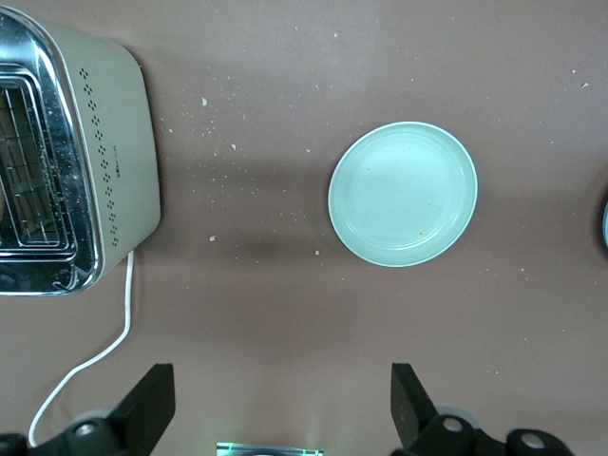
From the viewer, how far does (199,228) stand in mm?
523

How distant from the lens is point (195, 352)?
23.44 inches

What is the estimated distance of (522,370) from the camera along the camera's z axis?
0.62m

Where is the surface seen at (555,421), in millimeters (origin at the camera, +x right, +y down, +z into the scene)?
(449, 342, 660)

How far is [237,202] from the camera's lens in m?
0.51

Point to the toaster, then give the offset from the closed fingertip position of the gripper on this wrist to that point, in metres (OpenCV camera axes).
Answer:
[104,180], offset (-0.181, -0.112, 0.182)

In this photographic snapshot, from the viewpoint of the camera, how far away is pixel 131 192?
404 millimetres

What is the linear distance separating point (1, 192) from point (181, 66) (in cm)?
24.1

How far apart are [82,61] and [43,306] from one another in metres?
0.41

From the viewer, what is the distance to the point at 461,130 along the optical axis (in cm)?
48.3

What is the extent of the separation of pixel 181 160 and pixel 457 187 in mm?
373

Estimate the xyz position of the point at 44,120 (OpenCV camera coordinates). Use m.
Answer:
(-0.213, -0.091, 0.295)

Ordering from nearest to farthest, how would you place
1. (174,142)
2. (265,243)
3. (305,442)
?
(174,142), (265,243), (305,442)

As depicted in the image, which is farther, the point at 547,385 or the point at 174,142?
the point at 547,385

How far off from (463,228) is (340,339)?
0.26 m

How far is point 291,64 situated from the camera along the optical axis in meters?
0.45

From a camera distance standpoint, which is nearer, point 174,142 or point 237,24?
point 237,24

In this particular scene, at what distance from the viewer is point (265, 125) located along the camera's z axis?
477mm
